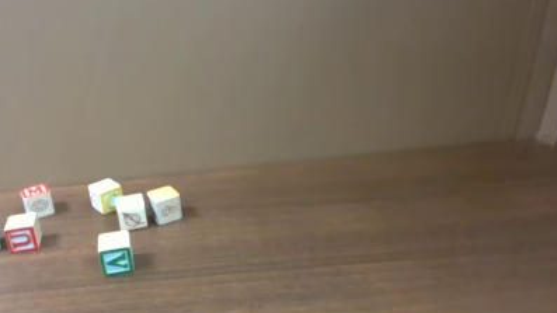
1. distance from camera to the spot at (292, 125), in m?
Looks like 0.642 m.
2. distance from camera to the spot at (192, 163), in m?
Looks like 0.629 m.
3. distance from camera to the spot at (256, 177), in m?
Looks like 0.613 m.
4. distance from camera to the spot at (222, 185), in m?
Looks like 0.589 m.
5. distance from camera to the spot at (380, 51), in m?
Looks like 0.630 m.
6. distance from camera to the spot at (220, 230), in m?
Looks like 0.486 m.
